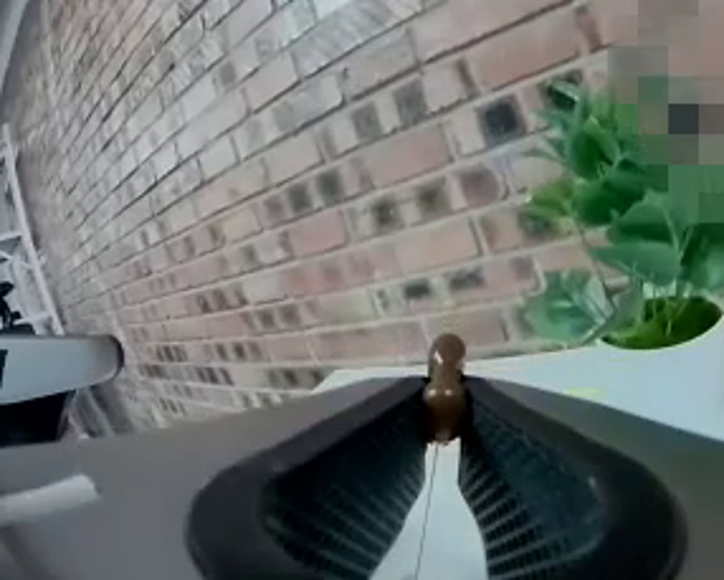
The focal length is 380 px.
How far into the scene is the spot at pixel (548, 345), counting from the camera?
44.0 cm

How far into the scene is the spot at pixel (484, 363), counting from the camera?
49.0 cm

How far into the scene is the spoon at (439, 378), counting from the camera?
11.3 cm

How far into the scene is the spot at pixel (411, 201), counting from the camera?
46.6 cm

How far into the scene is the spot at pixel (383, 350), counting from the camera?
59.7 cm

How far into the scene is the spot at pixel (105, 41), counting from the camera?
78.9 cm

